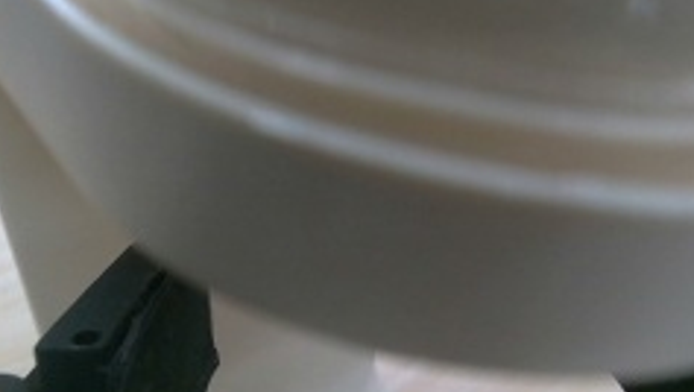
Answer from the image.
Taking 0.5 m as the threshold, is the spot at (x=4, y=331) beyond it from the camera? Answer yes or no.
no
In the actual world, the spot at (x=53, y=378) is how far from the spot at (x=516, y=390) (m)?
0.22 m
Depth of the spot at (x=53, y=378) from the viewer (m)?
0.07 m
Estimate depth: the spot at (x=45, y=387). Report lengths in m.
0.07 m
Depth of the spot at (x=440, y=390) from the viewer (m)?
0.25 m
